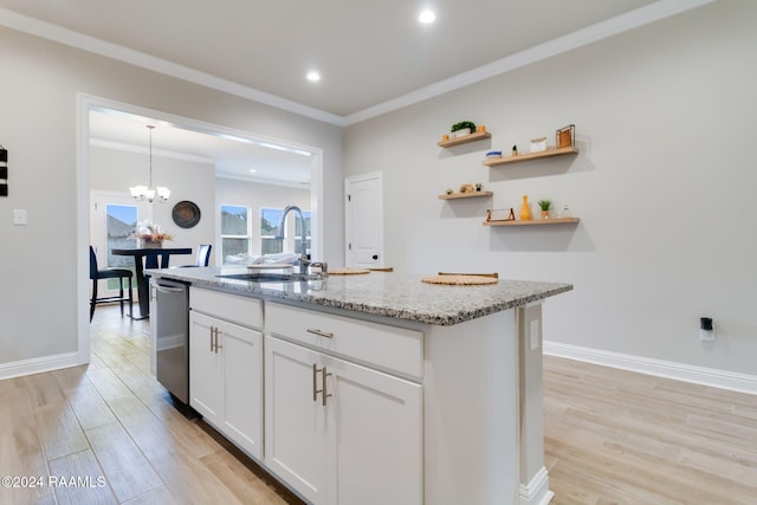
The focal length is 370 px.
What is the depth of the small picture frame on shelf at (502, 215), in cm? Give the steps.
Opposite edges: (486, 216), (514, 214)
Actual span ≈ 28.1 cm
Apparent span = √((514 - 486)² + (216 - 214)²) = 28 px
Depth = focal length × actual span / apparent span = 370 × 28.1 / 28 = 371.3 cm
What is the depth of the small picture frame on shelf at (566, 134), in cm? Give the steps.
Opposite edges: (567, 125), (567, 147)
Actual span ≈ 19.2 cm
Apparent span = 147 - 125 = 22 px
Depth = focal length × actual span / apparent span = 370 × 19.2 / 22 = 322.9 cm
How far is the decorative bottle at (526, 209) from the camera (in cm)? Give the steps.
Opposite edges: (523, 194), (526, 220)
Actual span ≈ 23.8 cm
Apparent span = √((526 - 523)² + (220 - 194)²) = 26 px
Depth = focal length × actual span / apparent span = 370 × 23.8 / 26 = 338.7 cm
